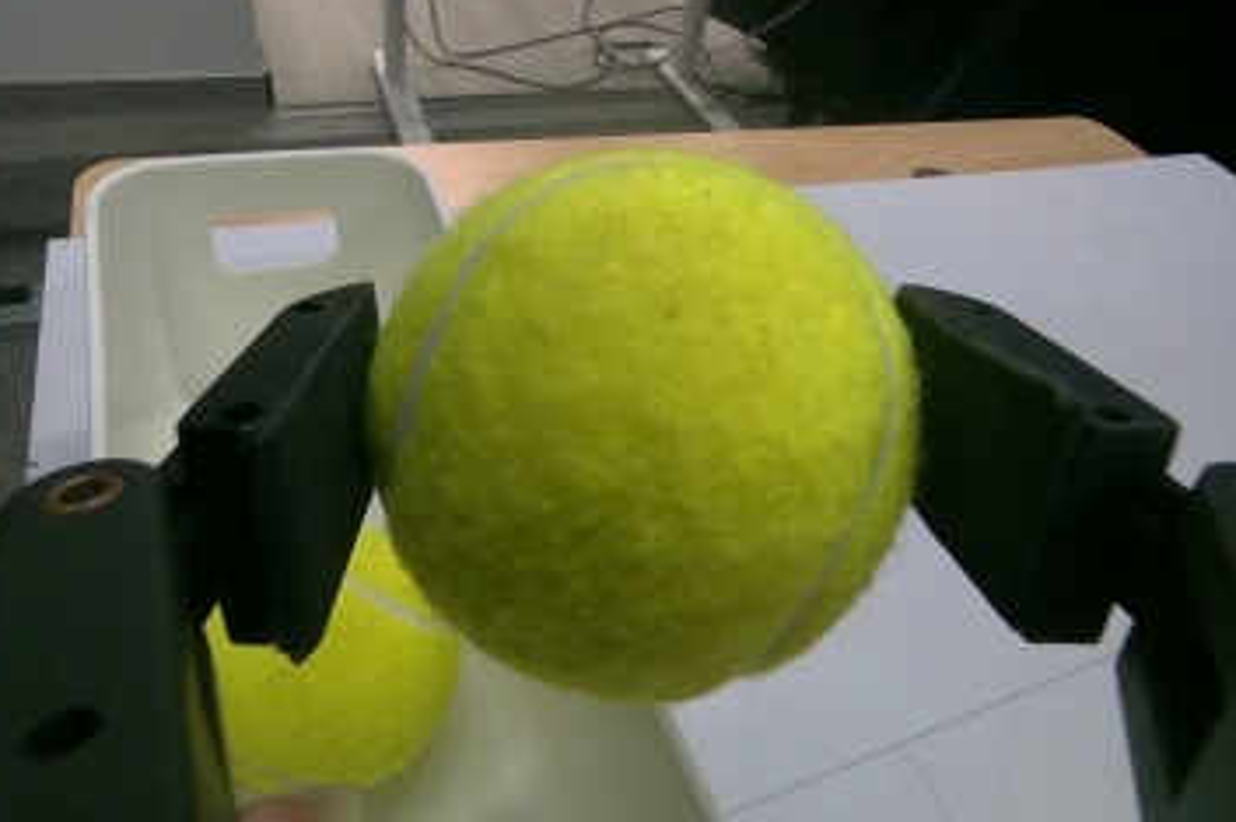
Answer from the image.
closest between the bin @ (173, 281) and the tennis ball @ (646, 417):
the tennis ball
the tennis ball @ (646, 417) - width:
6.2 centimeters
